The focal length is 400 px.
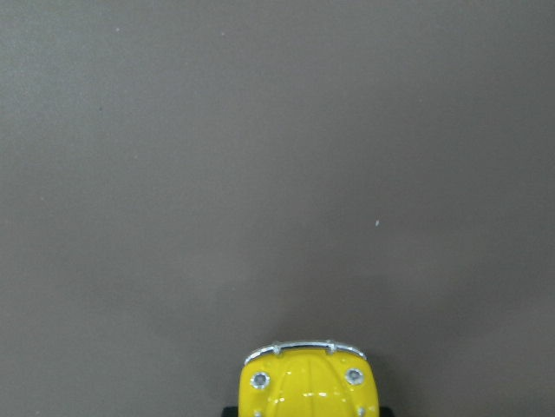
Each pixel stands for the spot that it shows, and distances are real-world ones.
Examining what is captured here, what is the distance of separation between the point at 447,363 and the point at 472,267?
4.0cm

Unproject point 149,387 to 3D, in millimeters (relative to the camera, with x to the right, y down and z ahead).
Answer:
(-52, 73, 165)

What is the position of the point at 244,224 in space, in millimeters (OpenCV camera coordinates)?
(-13, 6, 162)

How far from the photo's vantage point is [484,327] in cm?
16.3

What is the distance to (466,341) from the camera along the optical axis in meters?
0.16

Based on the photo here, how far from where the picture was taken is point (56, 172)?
6.42 inches

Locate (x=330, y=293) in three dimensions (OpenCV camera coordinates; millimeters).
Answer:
(22, 33, 162)

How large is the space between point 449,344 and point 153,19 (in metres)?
0.18

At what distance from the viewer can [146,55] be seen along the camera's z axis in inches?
6.41

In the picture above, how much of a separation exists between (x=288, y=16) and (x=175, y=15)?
0.05 metres

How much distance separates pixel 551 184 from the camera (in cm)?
16.3

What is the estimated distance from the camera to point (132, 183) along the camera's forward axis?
0.16m

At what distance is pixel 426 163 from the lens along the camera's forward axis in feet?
0.53

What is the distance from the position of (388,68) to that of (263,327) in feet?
0.38

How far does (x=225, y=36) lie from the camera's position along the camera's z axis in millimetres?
162

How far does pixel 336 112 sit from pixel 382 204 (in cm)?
4.1

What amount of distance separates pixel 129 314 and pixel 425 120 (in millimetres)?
143

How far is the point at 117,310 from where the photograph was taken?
0.16m
